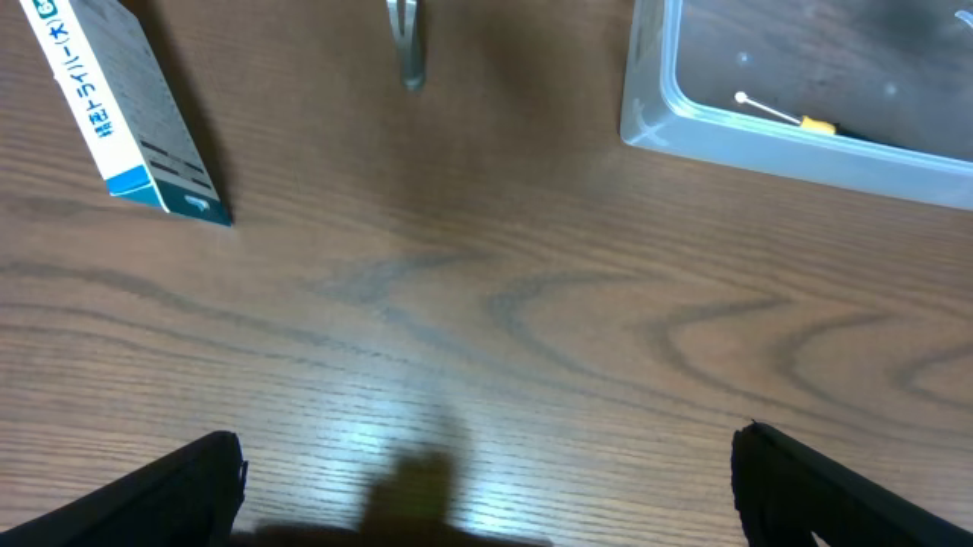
[request] how much to nudge the hand left or right for the box at [88, 32]
[reply] Left 20.2 centimeters.
[request] Would moving the gripper 26 centimeters in its pointing direction leave it still before the box at [88, 32]?
[reply] No.
